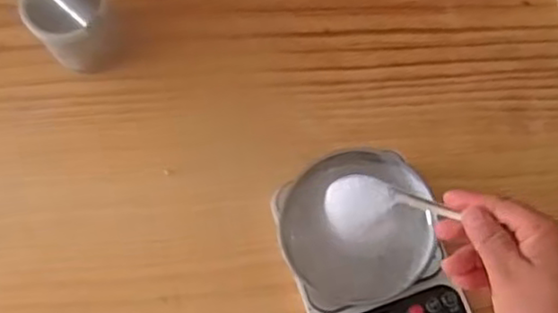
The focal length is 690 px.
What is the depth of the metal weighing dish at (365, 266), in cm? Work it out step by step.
Edge pixels: (356, 149), (356, 307)
True size ≈ 13.6 cm
Size in pixels = 307 - 149 = 158 px
Depth = focal length · true size / size in pixels = 690 · 13.6 / 158 = 59.4 cm
